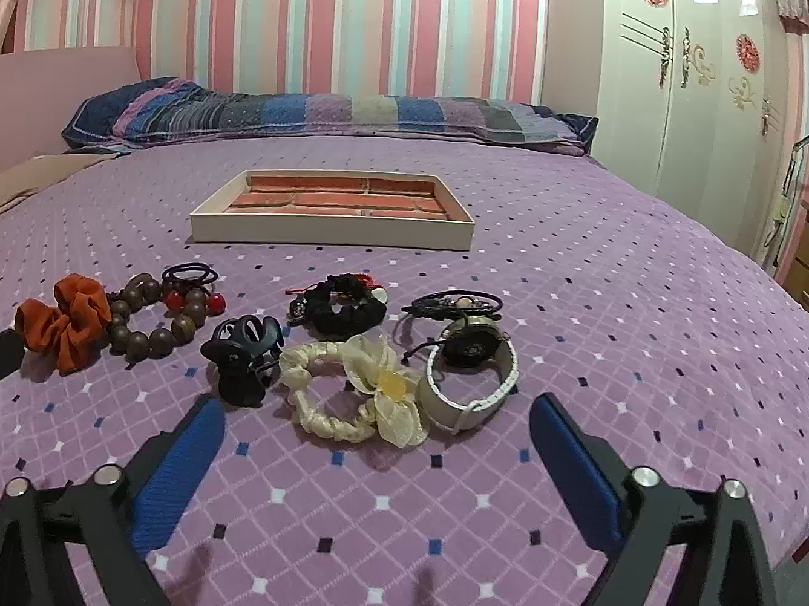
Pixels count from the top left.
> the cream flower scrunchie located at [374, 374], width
7.4 centimeters, roughly.
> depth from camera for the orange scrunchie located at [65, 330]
The orange scrunchie located at [65, 330] sits about 20.9 centimeters away.
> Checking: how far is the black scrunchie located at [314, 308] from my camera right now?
The camera is 27.1 centimeters from the black scrunchie located at [314, 308].
